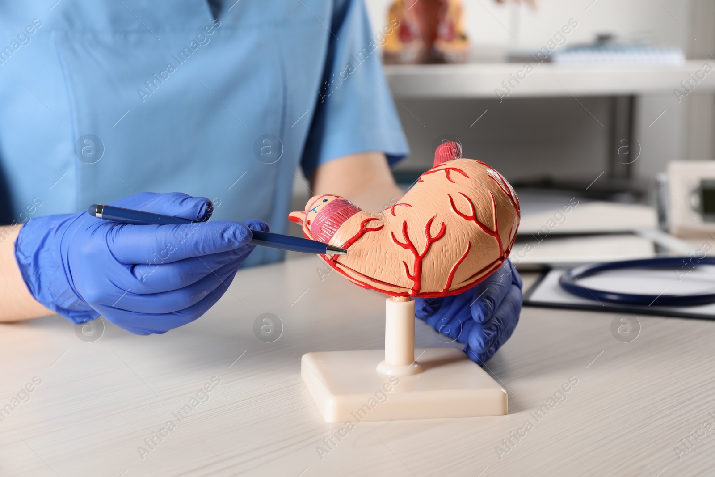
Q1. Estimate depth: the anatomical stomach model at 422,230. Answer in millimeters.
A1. 501mm

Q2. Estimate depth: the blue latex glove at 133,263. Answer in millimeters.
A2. 535mm

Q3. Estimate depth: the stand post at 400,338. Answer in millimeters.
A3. 516mm

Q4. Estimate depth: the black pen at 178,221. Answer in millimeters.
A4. 520mm

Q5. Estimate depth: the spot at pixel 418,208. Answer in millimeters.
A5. 507mm

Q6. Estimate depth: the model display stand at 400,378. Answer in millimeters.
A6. 509mm

